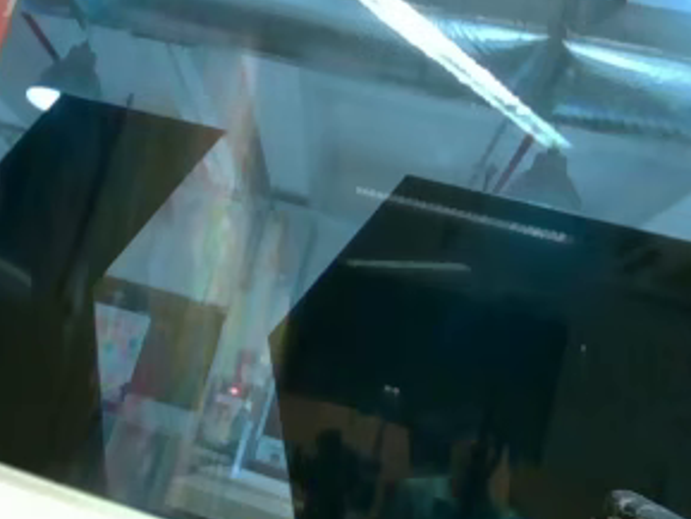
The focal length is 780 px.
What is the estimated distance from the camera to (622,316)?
0.852 m

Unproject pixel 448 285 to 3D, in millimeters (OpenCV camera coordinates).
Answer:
(104, 28, 851)

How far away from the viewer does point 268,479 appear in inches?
31.36

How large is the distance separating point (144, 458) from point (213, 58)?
462mm

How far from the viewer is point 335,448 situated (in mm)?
806

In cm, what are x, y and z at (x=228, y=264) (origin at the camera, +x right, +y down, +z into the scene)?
(-13.0, 0.5, 84.7)

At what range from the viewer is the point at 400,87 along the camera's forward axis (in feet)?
2.966

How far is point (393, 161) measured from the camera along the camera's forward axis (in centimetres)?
88.2

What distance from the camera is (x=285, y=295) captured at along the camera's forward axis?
2.763 feet

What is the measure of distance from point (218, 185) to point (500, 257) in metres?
0.314

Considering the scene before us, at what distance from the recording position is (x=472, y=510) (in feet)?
2.617

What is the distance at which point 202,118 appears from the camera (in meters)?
0.885

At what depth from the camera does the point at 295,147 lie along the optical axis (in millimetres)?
881

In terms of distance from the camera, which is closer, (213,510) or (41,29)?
(213,510)

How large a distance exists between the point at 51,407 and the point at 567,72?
68.0 centimetres

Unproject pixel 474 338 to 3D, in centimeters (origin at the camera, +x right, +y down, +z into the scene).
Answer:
(12.9, 8.2, 83.9)

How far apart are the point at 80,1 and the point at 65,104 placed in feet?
0.444

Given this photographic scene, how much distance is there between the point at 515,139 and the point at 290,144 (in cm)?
24.5

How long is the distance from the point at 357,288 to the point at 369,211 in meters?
0.086
